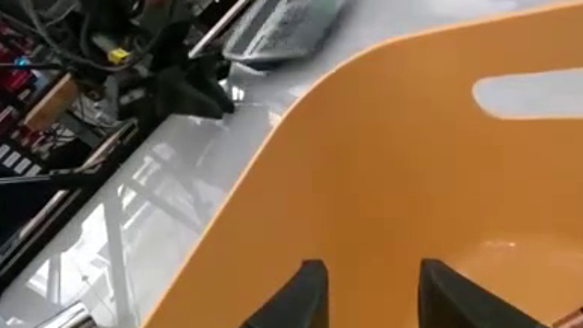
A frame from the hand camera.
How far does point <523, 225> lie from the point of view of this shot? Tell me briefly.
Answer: Somewhere near 21.7 cm.
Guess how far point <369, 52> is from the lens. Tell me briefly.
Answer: Its depth is about 19.3 cm.
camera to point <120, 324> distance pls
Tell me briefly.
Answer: Around 45.3 cm.
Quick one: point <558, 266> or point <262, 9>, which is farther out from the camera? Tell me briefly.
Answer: It would be point <262, 9>.
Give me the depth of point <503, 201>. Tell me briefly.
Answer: 21.7 cm from the camera.
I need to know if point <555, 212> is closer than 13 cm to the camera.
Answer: No
